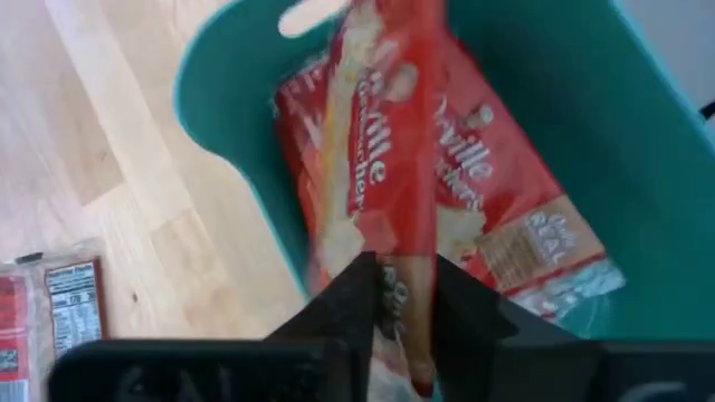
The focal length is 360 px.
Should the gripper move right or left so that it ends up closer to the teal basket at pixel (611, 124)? right
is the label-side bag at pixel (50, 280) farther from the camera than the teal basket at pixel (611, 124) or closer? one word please farther
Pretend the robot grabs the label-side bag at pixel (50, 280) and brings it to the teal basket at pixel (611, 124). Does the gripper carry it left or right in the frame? right
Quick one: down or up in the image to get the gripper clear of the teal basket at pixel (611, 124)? down
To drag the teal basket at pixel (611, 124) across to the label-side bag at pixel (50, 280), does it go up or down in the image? down
